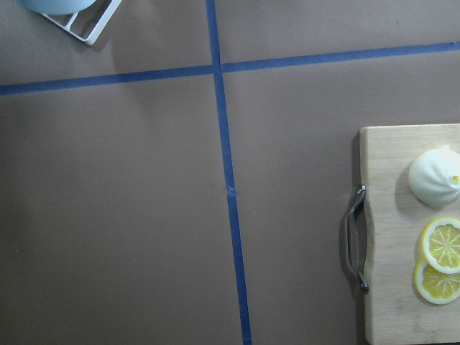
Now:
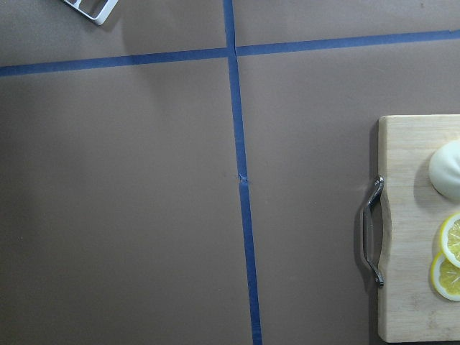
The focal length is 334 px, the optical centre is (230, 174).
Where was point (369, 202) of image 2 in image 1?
[352, 210]
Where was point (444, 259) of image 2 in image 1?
[426, 264]
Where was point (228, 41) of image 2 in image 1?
[213, 58]
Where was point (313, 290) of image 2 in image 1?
[301, 296]
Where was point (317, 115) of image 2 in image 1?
[300, 127]
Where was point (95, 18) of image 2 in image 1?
[86, 39]
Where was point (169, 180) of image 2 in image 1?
[160, 193]
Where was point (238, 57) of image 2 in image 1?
[224, 74]
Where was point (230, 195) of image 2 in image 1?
[218, 206]
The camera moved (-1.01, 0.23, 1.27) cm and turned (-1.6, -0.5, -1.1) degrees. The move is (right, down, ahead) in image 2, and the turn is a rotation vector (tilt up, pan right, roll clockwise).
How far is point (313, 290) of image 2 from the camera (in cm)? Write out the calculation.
Match in image 1: (301, 296)
Lens distortion: small
Corrected for the turn = (301, 296) rotated by (1.6, 0.5, 1.1) degrees = (301, 287)
Shift in x = 301 - 313 = -12 px
Pixels from centre = 301 - 230 = 71 px
Depth = (focal length · move right - pixels from centre · move ahead) / shift = (334 · (-1.01) - 71 · 1.27) / (-12) = (-337.34 - 90.17) / (-12) = -427.51 / (-12) = 35.6 cm
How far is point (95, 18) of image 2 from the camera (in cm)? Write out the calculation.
Match in image 1: (86, 39)
Lens distortion: small
Corrected for the turn = (86, 39) rotated by (1.6, 0.5, 1.1) degrees = (90, 26)
Shift in y = 26 - 18 = 8 px, too small to triangulate
Estimated depth ≈ 33.0 cm
